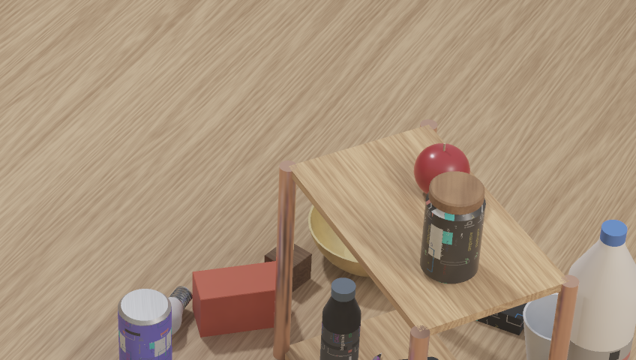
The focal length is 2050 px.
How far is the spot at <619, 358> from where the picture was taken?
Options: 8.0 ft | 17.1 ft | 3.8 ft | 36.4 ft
8.0 ft

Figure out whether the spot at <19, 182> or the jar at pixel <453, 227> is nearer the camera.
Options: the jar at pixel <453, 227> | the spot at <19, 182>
the jar at pixel <453, 227>

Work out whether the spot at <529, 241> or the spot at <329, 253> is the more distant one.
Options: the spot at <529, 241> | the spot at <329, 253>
the spot at <329, 253>

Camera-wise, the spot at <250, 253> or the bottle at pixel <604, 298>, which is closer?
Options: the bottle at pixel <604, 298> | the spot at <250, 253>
the bottle at pixel <604, 298>

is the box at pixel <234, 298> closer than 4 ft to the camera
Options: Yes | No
No

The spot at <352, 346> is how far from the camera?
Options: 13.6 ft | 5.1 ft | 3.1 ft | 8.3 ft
8.3 ft

